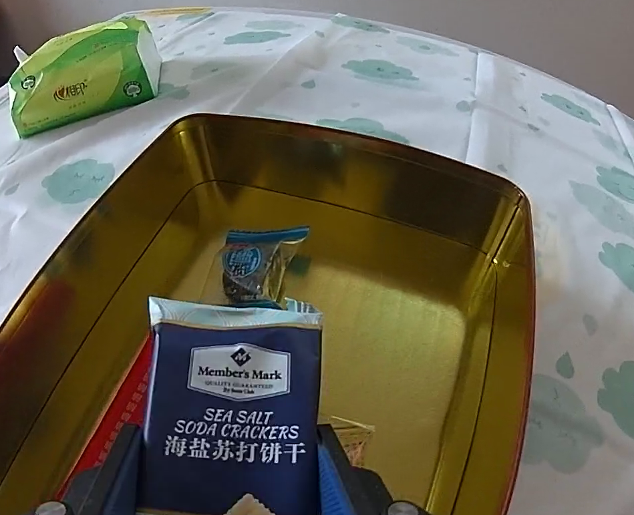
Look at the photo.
Input: What is the depth value of the small blue-wrapped sweet near x=256, y=266? No need to be exact.
Output: That's 7 inches.
Input: Is the gap between the camera and the point at x=31, y=400 smaller than 2 inches? Yes or no?
Output: no
Input: Let me know the depth of the rectangular metal tin near x=517, y=290. No need to be exact.
Output: Its depth is about 6 inches.
Input: So how far is the small blue-wrapped sweet near x=256, y=266 from the point at x=419, y=429? No need to be exact.
Output: It's about 4 inches.
